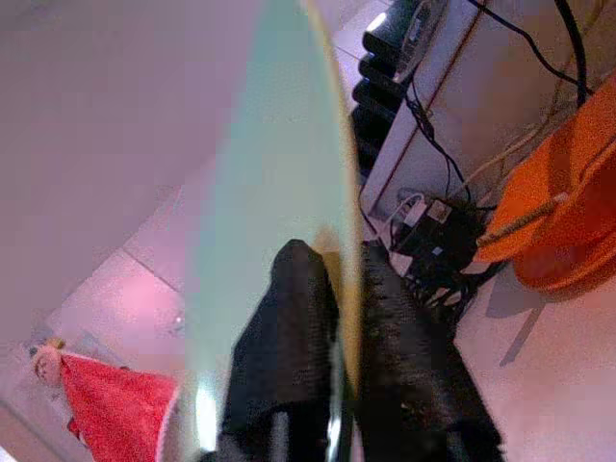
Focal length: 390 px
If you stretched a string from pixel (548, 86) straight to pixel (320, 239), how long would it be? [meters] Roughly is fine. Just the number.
0.46

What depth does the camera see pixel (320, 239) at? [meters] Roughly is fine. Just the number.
0.09

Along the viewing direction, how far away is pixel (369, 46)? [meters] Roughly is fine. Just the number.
0.61

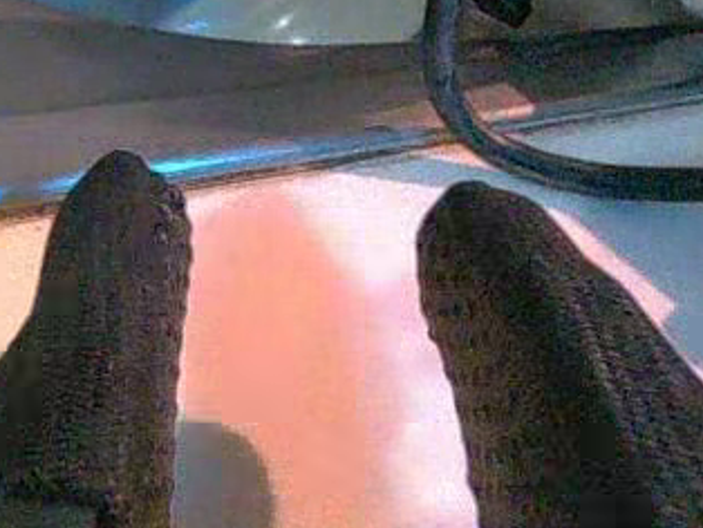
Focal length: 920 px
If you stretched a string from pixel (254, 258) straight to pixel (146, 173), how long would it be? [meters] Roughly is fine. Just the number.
0.05

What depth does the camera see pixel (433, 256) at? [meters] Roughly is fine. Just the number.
0.10

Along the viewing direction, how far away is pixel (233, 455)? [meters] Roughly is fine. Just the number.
0.13

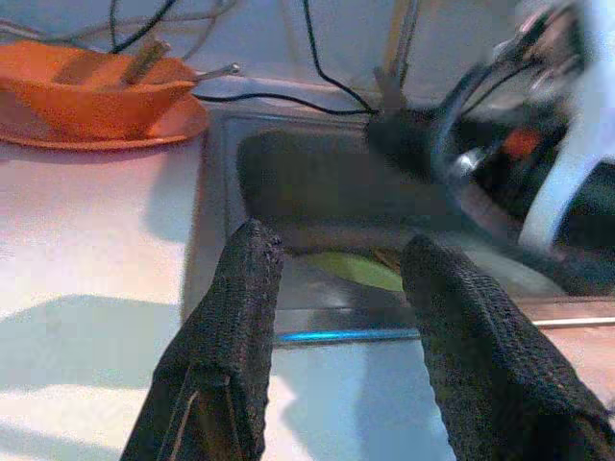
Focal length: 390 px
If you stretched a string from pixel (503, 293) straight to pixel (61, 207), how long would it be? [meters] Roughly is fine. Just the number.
0.27

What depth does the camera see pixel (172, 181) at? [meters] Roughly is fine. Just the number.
0.32

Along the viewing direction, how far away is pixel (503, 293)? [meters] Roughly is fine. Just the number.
0.07

